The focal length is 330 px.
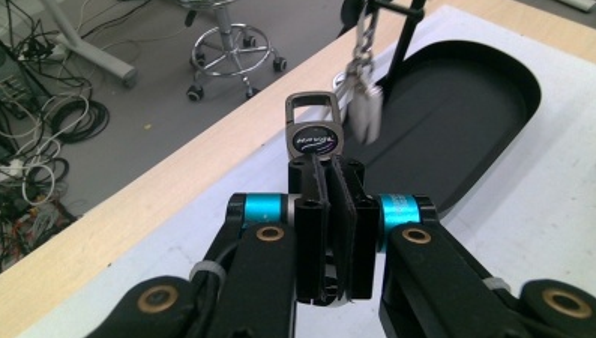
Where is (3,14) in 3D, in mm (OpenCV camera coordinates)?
(-1484, -780, 1600)

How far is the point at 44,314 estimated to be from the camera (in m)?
0.300

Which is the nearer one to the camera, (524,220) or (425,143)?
(524,220)

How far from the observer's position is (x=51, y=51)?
1.480 m

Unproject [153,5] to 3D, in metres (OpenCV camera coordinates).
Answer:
(-0.772, -0.876, 1.711)

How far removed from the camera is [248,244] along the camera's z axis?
0.069 meters

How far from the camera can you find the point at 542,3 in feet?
5.404

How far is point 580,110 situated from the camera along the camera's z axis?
397 millimetres

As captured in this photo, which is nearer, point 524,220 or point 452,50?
point 524,220

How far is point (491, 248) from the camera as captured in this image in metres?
0.307

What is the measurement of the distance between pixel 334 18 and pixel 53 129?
4.336ft

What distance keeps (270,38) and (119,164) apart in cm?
87.0

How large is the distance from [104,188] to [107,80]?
570mm

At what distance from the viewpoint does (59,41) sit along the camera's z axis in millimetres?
1474

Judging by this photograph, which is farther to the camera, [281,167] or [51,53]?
[51,53]

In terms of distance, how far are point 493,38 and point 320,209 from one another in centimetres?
52.6

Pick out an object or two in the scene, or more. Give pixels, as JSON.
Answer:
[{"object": "dark key fob", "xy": [314, 138]}]

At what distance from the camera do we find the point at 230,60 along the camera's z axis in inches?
50.25
